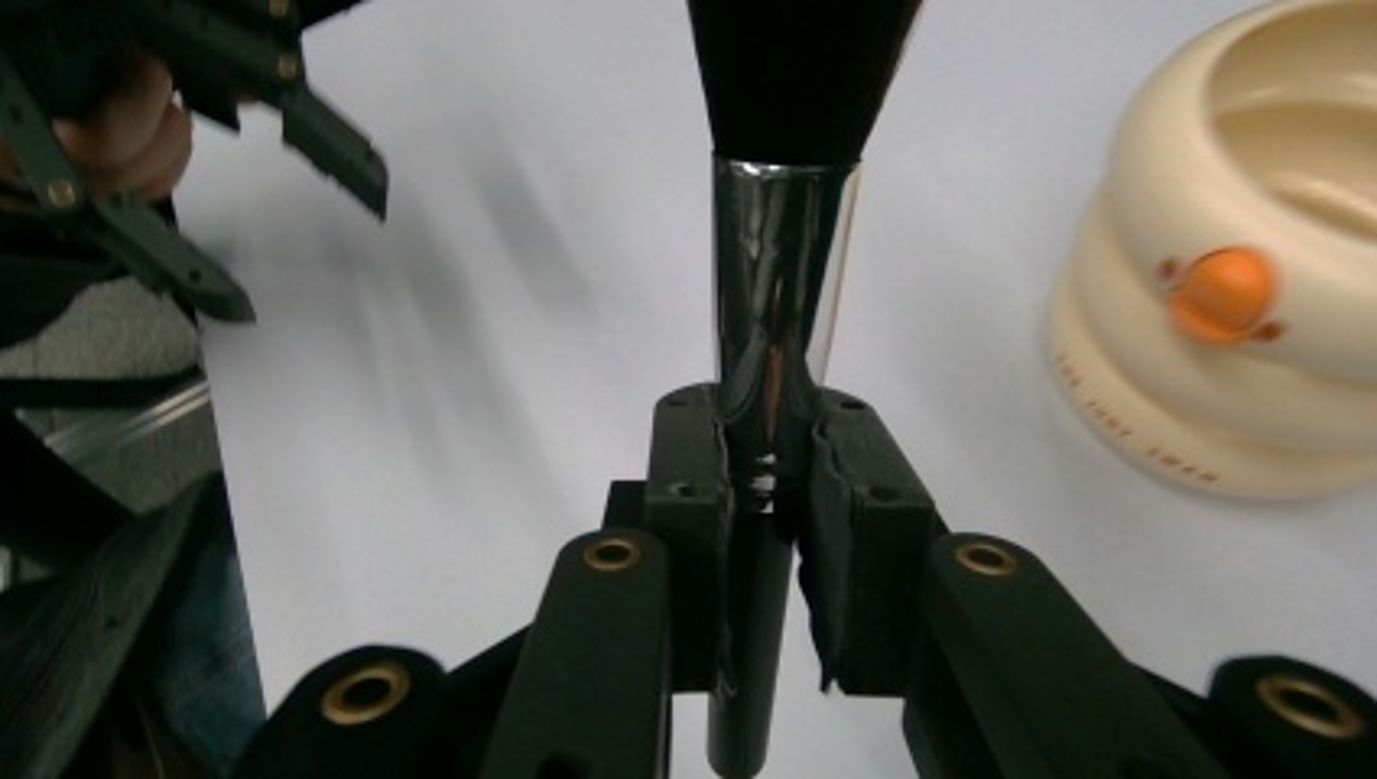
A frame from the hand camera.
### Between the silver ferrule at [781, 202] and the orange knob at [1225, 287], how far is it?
4.5 in

